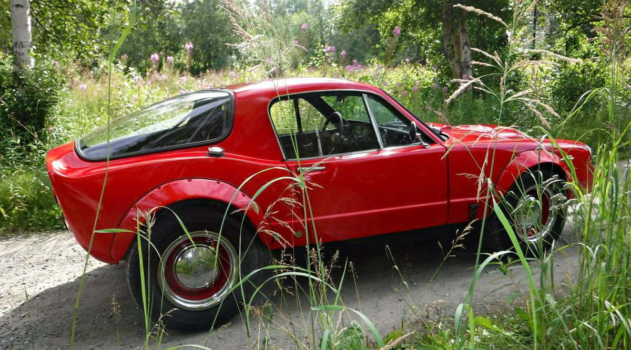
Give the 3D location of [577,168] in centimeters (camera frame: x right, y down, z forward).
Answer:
(215, -5, 413)

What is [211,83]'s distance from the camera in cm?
1082

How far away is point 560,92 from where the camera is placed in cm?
1010

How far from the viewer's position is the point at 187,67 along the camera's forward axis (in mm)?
10070

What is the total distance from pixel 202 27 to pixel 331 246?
129 ft

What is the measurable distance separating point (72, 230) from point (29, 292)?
1.25 meters

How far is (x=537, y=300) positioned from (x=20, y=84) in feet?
24.0

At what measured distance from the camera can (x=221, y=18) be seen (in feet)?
130

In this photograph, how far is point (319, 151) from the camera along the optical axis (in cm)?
364

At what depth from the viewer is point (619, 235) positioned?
2133 mm

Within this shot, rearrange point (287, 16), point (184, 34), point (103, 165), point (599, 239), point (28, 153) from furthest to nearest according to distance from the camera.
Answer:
point (184, 34) > point (287, 16) > point (28, 153) > point (103, 165) > point (599, 239)

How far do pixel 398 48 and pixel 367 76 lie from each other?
142 cm

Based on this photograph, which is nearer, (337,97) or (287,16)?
(337,97)

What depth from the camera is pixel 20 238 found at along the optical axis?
5184 millimetres

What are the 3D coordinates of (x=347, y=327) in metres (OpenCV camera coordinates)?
(0.14, 0.65, 2.15)

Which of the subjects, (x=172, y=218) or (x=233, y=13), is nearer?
(x=233, y=13)

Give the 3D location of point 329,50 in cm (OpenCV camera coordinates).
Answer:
(25, -225, 908)

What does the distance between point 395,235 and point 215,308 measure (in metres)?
1.41

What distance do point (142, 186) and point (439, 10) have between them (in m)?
8.99

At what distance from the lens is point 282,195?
331cm

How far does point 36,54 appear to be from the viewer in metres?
7.84

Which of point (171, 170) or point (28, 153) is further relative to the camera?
point (28, 153)

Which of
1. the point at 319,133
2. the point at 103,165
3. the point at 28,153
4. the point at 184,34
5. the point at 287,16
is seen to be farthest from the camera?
the point at 184,34
